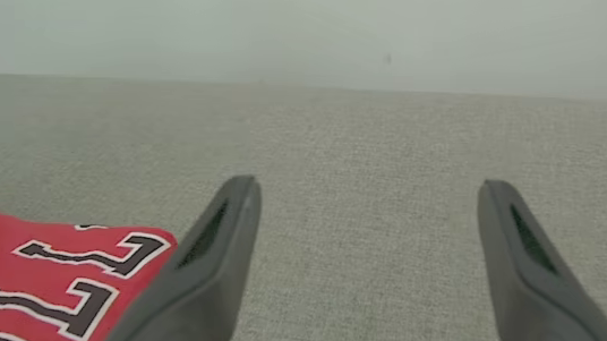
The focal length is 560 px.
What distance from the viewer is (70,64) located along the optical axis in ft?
2.797

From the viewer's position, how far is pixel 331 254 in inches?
11.20

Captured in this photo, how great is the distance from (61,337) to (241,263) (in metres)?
0.166

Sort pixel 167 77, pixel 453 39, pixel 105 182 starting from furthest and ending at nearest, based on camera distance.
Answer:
pixel 167 77, pixel 453 39, pixel 105 182

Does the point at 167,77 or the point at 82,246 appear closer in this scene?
the point at 82,246

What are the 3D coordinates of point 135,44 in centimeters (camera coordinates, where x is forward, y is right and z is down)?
(80.1, -23.1, -17.4)

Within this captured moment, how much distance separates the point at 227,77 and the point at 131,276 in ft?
1.837

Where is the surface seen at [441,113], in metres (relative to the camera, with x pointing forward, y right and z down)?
(0.395, 0.099, -0.041)

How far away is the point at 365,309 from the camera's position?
0.836ft

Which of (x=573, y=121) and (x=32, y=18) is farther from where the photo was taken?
(x=32, y=18)

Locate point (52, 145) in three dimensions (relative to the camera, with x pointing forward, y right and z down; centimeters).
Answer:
(41.7, -17.6, -1.8)

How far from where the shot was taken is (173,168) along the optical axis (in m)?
0.371

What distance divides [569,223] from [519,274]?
0.225 metres

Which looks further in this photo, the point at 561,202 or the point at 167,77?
the point at 167,77

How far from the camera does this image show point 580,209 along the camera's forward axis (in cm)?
28.8

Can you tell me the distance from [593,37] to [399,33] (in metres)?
0.227

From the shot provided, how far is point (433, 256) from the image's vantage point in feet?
0.897

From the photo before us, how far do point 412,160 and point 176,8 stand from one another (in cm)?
50.8

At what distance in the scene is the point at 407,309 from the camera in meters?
0.251

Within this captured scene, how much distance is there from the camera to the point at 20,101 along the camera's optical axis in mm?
502

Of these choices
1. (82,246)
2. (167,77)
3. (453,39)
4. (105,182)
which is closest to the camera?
(82,246)

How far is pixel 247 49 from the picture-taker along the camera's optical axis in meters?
0.750

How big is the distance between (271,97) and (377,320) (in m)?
0.244
